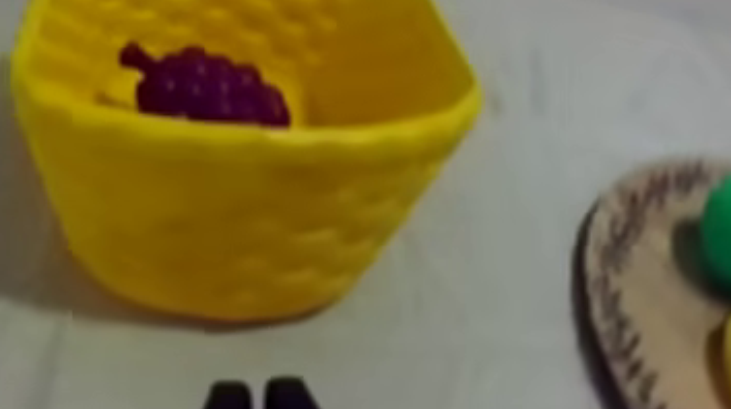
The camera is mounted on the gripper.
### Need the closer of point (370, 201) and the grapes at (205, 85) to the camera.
point (370, 201)

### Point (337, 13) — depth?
approximately 48 cm

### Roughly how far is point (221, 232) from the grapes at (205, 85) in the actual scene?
approximately 12 cm

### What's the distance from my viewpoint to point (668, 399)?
approximately 37 cm

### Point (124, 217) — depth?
approximately 30 cm

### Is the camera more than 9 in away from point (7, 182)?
yes

